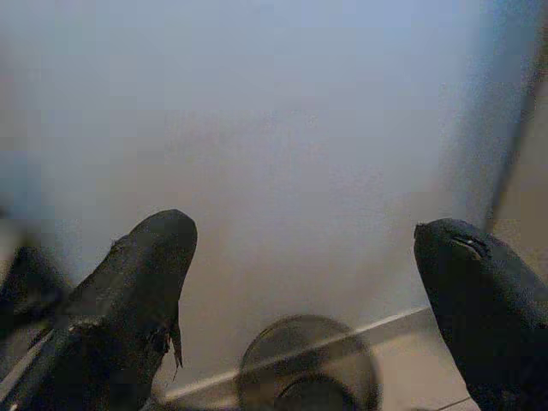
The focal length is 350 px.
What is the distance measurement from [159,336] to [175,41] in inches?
14.13

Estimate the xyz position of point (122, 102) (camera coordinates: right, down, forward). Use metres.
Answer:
(-0.167, -0.114, 0.383)

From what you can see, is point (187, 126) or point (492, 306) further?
point (187, 126)

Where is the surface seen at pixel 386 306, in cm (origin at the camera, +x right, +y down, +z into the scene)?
(26.5, 23.8, 83.5)

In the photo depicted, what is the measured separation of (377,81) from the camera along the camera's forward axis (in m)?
0.471

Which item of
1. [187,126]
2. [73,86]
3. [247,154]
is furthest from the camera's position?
[247,154]

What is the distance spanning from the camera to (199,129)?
431 mm

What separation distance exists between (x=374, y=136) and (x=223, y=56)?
0.840 feet

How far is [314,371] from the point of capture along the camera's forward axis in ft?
2.676

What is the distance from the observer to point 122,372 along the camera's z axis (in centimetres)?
6.4

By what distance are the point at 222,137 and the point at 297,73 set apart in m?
0.122

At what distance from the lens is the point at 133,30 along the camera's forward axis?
0.345m

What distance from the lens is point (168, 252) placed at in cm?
7.9

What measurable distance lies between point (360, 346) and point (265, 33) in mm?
760

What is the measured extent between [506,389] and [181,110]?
40.3 cm

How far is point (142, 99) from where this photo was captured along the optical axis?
0.388m

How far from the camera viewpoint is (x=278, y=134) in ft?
1.548

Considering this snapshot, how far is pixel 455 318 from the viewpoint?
0.079 meters

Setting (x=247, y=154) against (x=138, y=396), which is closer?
(x=138, y=396)

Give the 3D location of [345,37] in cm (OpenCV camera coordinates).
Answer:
(8.4, -20.3, 41.9)

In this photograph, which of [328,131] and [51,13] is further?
[328,131]

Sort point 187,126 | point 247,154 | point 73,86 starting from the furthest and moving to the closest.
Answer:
1. point 247,154
2. point 187,126
3. point 73,86

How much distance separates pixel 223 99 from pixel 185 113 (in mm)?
48
